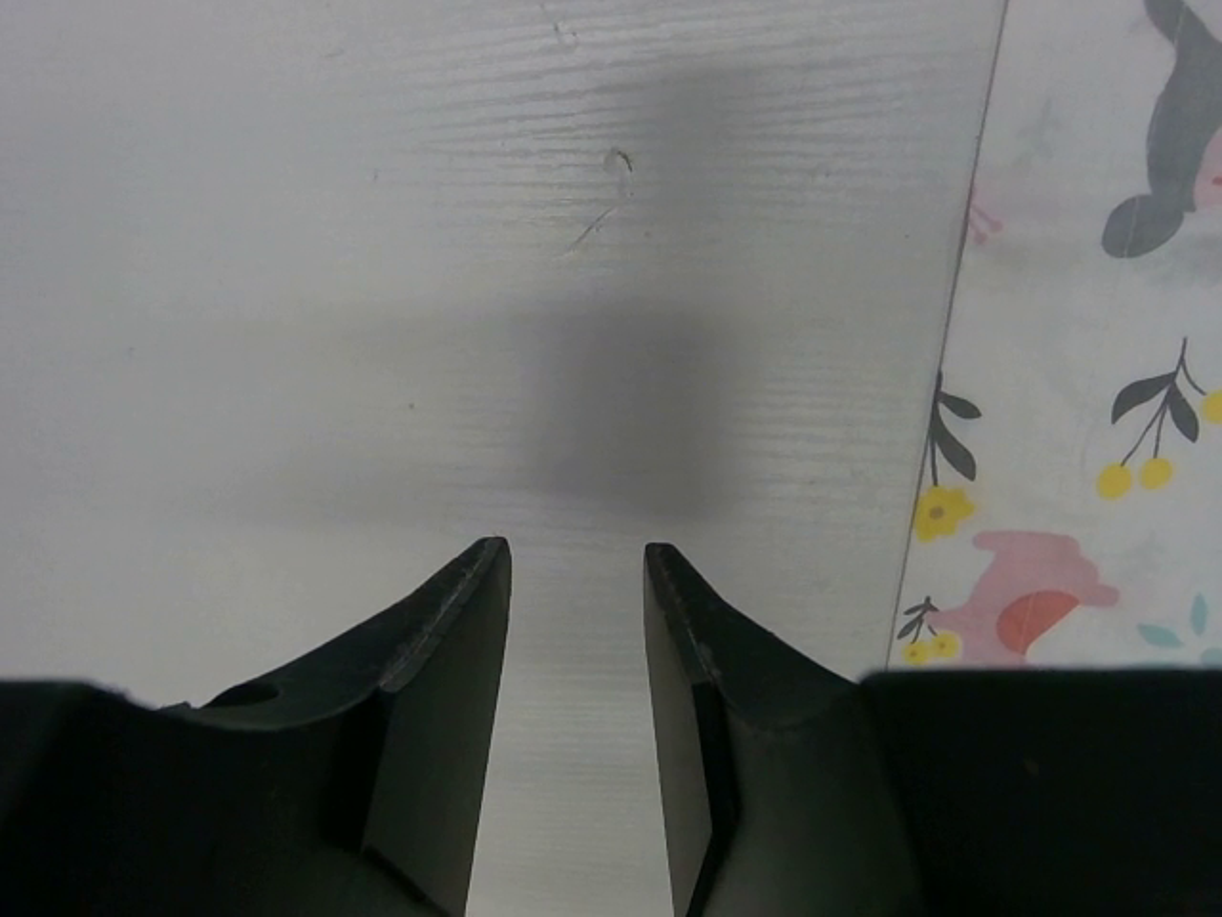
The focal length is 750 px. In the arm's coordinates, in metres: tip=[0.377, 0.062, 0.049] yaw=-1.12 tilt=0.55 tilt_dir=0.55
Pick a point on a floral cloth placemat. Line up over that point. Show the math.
Floral cloth placemat: pixel (1066, 549)
Spot straight below the gripper: (588, 497)
Offset right in the picture ≈ 0.112 m
Offset up in the picture ≈ -0.008 m
Picture right, in the arm's axes = (cos(yaw), sin(yaw)) = (cos(-1.12), sin(-1.12)) = (0.436, -0.900)
Picture up, in the arm's axes = (-sin(yaw), cos(yaw)) = (0.900, 0.436)
Move = offset right * picture right + offset up * picture up = 0.112 * (0.436, -0.900) + (-0.008) * (0.900, 0.436) = (0.042, -0.104) m
Goal = tip + move = (0.377, 0.062) + (0.042, -0.104) = (0.419, -0.042) m
Length of the move = sqrt(0.042^2 + (-0.104)^2) = 0.112 m
Lined up before moving (within 0.02 m)? 0.112 >= 0.02, so no
